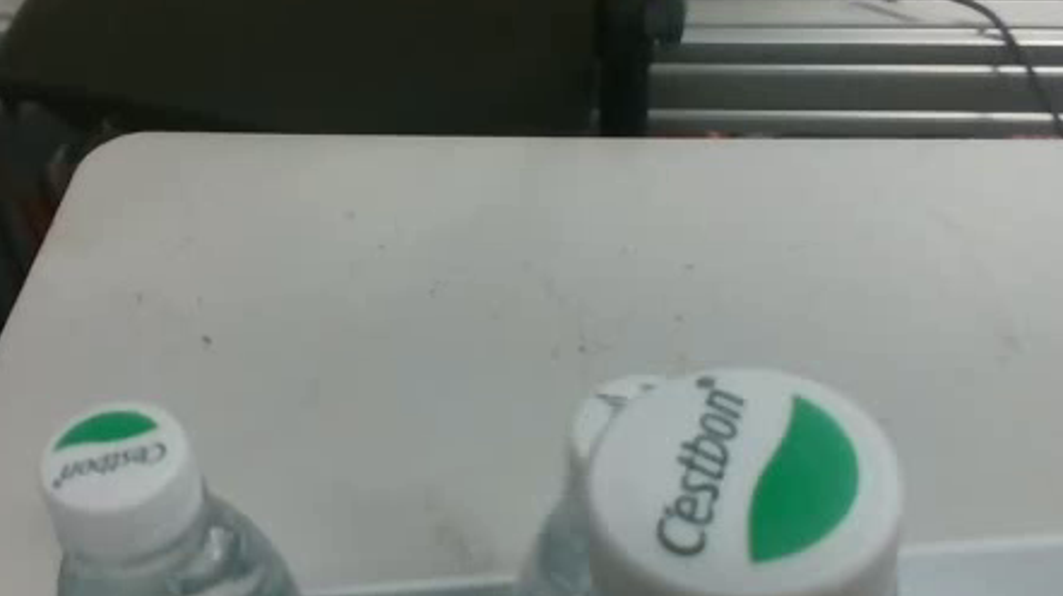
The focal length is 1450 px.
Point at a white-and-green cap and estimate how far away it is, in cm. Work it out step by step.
Pixel: (119, 467)
Edges: (49, 504), (193, 457)
Apparent size = √((193 - 49)² + (504 - 457)²) = 151 px
Real size ≈ 3.0 cm
Depth = focal length · real size / apparent size = 1450 · 3.0 / 151 = 28.8 cm
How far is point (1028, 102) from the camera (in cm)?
77.4
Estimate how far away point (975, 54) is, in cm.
77.0
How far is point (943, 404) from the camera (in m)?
0.54
